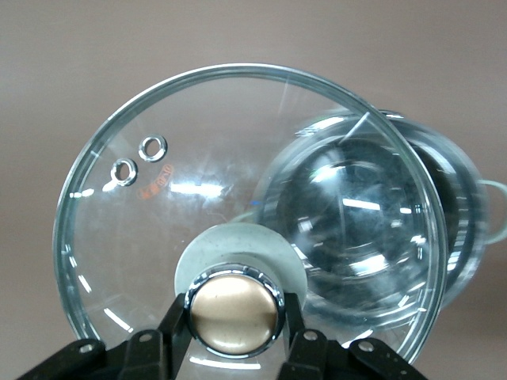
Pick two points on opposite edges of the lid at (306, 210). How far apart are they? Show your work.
Real size ≈ 24.0 cm
Edges: (59, 200), (442, 216)
Apparent size = √((442 − 59)² + (216 − 200)²) = 383 px
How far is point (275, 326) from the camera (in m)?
0.14
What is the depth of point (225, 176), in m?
0.21
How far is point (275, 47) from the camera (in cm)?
41.8
